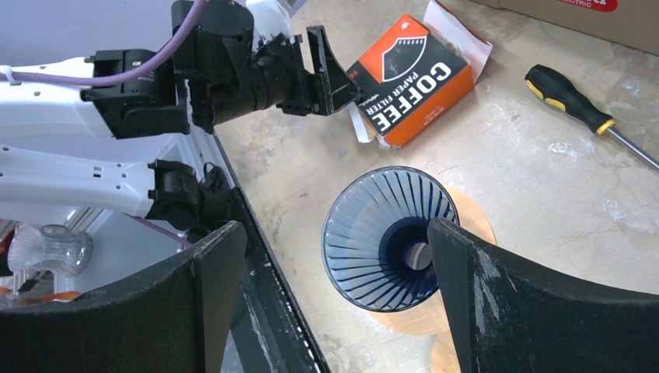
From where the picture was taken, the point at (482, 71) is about 43.3 cm away.
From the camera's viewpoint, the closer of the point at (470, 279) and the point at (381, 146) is the point at (470, 279).
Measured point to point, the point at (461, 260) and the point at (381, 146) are 37.8 cm apart.
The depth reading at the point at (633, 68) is 34.9 cm.
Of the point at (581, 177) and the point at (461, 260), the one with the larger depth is the point at (581, 177).
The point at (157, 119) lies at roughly 32.1 cm from the camera.
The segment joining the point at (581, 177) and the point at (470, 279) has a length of 32.6 cm.
